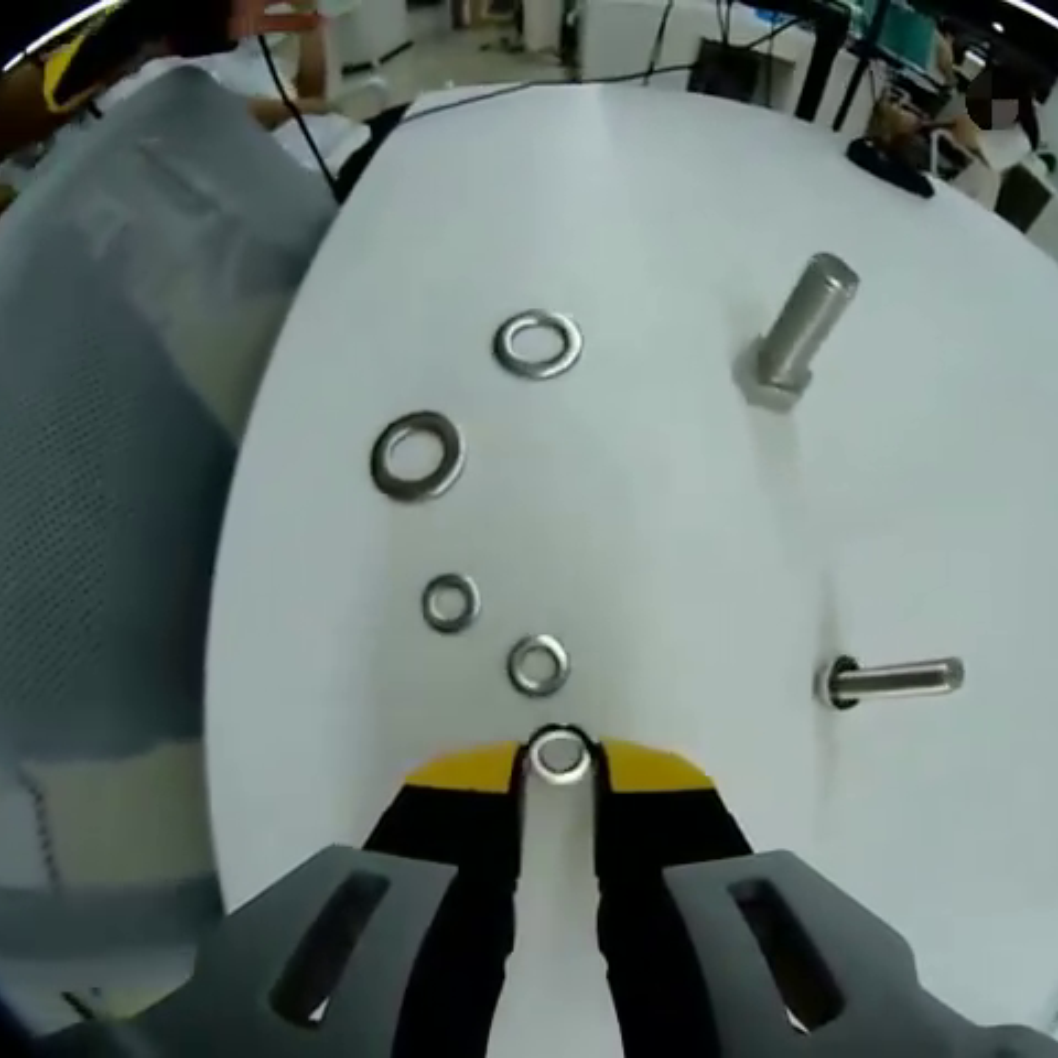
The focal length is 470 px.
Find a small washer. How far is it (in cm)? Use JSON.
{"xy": [532, 369], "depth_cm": 17.0}
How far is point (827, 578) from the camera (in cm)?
14.4
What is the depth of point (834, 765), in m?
0.125
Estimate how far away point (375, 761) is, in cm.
13.1
